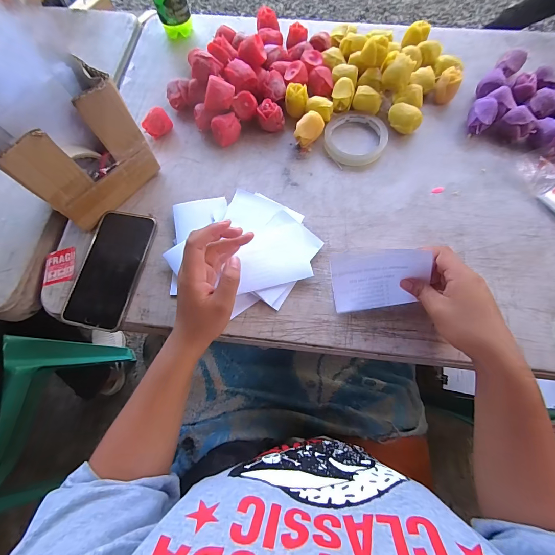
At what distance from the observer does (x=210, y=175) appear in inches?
17.68

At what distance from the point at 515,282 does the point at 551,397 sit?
0.717 m

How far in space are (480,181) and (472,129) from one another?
0.268 ft

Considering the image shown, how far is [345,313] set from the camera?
36.6 cm

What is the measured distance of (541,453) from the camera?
281 millimetres

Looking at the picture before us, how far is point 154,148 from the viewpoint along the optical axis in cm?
46.3

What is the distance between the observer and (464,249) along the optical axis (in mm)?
389

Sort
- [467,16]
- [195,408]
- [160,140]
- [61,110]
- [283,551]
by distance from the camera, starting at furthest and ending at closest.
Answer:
[467,16]
[160,140]
[195,408]
[61,110]
[283,551]

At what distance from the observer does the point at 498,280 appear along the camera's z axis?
14.71 inches

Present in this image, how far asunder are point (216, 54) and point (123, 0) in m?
1.961

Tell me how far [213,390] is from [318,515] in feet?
0.740

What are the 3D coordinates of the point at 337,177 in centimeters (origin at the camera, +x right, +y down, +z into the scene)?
(8.6, -14.4, 43.6)

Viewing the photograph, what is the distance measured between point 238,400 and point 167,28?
651 mm

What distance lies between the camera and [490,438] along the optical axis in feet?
0.996

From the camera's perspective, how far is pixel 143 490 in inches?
11.74

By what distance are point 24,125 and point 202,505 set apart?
0.405 metres

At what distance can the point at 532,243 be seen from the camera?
1.282 ft

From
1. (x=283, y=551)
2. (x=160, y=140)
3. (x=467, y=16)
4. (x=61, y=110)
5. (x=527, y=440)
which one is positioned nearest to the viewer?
(x=283, y=551)

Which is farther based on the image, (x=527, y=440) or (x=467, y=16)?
(x=467, y=16)

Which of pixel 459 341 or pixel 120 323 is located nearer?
pixel 459 341

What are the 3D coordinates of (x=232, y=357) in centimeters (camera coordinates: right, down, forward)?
(-6.8, 12.2, 45.9)

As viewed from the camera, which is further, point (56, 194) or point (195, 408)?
point (195, 408)

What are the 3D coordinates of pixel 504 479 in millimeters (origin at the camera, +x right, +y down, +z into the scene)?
(224, 200, 300)
